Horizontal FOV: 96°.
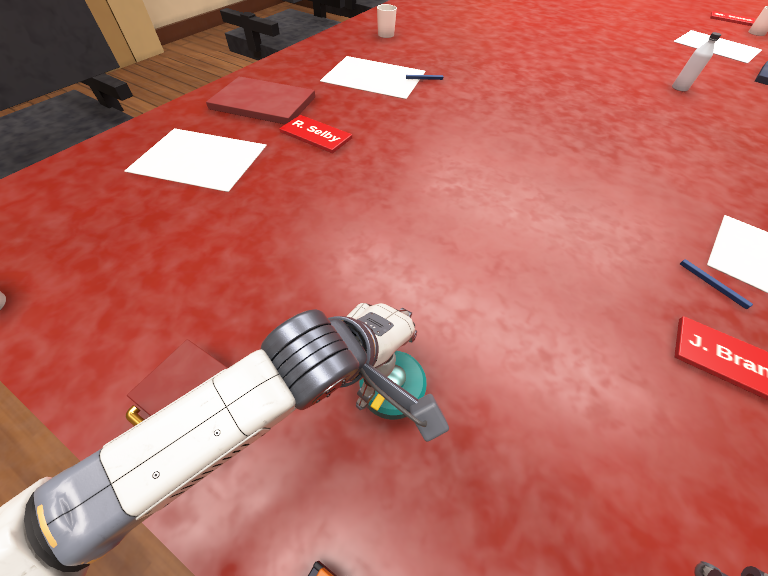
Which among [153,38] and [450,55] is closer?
[450,55]

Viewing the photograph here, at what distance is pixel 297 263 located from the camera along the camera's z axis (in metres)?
0.67

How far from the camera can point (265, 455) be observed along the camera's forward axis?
466 millimetres

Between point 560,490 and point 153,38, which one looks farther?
point 153,38

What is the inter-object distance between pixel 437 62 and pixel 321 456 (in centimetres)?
134.3

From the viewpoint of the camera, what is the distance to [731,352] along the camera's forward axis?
1.867ft

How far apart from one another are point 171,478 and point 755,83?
1978mm

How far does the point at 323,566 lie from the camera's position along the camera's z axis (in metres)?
0.39

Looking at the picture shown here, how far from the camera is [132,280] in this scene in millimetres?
632

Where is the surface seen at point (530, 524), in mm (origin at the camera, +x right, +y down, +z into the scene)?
(183, 295, 429)

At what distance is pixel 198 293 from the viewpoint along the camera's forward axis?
62.0 centimetres

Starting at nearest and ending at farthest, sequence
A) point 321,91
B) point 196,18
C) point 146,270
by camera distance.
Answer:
point 146,270 < point 321,91 < point 196,18

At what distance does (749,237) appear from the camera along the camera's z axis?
2.453 feet

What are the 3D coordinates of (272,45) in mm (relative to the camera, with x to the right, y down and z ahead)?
(-601, -1307, 1855)

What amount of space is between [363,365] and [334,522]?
0.25 meters

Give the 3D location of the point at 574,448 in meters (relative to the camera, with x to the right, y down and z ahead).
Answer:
(0.268, 0.226, 0.484)

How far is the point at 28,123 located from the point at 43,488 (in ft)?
5.88

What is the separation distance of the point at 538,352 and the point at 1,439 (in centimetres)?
171.3

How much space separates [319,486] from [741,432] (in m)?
0.61

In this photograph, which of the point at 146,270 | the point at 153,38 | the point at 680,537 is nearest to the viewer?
the point at 680,537

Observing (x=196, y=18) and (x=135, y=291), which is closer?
(x=135, y=291)

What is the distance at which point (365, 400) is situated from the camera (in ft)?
1.41

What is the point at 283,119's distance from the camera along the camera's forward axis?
95.6 cm
